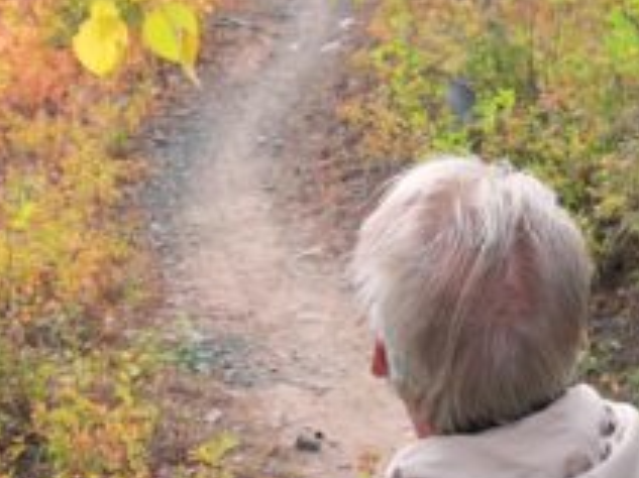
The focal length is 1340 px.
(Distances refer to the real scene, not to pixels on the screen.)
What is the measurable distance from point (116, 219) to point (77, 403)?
3.35 m

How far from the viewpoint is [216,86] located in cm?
1232

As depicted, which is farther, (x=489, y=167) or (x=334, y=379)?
(x=334, y=379)

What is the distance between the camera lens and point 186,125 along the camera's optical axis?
11.2m

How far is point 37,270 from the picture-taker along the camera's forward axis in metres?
7.14

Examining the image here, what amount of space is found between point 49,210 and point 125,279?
1043 millimetres

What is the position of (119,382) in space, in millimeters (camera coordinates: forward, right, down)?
(6077, -894, 646)

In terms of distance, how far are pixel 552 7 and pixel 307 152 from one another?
213 cm

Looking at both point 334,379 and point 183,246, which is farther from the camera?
point 183,246

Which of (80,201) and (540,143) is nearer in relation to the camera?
(540,143)

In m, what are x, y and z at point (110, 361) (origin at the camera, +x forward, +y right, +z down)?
(6.50, -1.00, 0.59)

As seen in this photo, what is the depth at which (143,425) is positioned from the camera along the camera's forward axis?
5.60 meters

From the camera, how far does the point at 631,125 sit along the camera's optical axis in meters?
6.96

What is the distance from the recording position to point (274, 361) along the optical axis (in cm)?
682

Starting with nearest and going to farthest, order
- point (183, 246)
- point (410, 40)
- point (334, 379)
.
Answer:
point (334, 379) < point (183, 246) < point (410, 40)

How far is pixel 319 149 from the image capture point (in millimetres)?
10150

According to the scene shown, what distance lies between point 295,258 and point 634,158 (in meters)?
2.50

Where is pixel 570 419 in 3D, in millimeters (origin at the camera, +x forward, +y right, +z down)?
(1673, 317, 227)

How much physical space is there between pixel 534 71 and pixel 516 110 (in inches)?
15.2

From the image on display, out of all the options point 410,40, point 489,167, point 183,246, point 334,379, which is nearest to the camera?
point 489,167

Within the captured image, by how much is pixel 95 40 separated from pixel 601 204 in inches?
221

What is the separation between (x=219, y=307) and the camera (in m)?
7.58

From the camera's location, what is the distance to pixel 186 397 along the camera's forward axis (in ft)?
20.5
